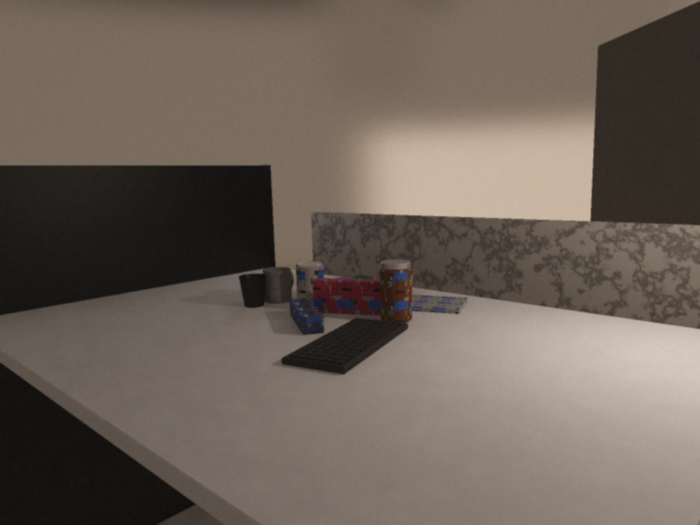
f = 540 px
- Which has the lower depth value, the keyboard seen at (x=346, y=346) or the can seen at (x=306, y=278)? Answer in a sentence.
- The keyboard is closer to the camera.
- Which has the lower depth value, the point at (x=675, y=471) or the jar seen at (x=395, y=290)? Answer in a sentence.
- The point at (x=675, y=471) is closer to the camera.
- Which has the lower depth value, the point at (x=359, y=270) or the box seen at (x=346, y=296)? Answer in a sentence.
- The box seen at (x=346, y=296) is closer to the camera.
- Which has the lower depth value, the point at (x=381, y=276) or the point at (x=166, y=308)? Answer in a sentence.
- The point at (x=381, y=276) is closer to the camera.
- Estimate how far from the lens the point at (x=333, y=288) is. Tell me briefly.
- Roughly 1.33 meters from the viewpoint.
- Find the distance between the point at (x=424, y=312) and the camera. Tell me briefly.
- Around 1.32 meters.
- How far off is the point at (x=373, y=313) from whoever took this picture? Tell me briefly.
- Close to 1.31 meters.
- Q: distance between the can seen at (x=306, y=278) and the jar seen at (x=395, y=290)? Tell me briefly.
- Around 0.29 meters, point to point.
